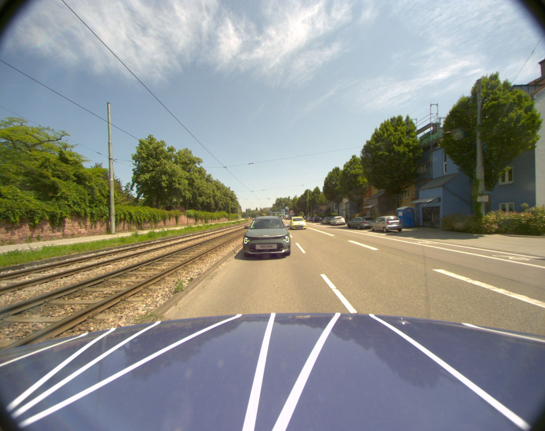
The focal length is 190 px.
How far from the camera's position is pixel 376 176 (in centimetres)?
2289

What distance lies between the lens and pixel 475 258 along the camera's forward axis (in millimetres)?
7172

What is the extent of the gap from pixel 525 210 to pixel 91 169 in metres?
46.4

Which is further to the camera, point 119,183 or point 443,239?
point 119,183

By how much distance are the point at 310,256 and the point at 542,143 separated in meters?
19.0

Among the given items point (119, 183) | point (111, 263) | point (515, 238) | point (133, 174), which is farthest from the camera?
point (133, 174)

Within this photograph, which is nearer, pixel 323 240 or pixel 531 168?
pixel 323 240

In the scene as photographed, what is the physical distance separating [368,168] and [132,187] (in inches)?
1665

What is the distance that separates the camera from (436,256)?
7386 millimetres

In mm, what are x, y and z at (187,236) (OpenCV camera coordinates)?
(-8047, 1757, 17898)

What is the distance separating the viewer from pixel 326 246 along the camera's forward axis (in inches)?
390

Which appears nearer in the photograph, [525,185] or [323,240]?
[323,240]

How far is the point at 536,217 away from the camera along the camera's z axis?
12566mm

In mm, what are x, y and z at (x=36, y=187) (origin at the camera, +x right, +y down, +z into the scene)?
(-15528, -1959, 12549)

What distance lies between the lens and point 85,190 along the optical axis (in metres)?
14.9

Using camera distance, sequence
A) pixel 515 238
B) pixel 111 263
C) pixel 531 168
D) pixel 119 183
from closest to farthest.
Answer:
1. pixel 111 263
2. pixel 515 238
3. pixel 531 168
4. pixel 119 183

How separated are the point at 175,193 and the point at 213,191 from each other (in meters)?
23.3

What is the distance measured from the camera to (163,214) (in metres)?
26.0

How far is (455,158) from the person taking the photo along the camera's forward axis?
48.7 feet

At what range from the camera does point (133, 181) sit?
37.5 metres

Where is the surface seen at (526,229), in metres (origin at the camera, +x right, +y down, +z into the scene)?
(16.87, 0.78, 12.76)

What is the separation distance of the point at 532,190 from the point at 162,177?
3953cm

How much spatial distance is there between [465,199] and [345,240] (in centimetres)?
1458
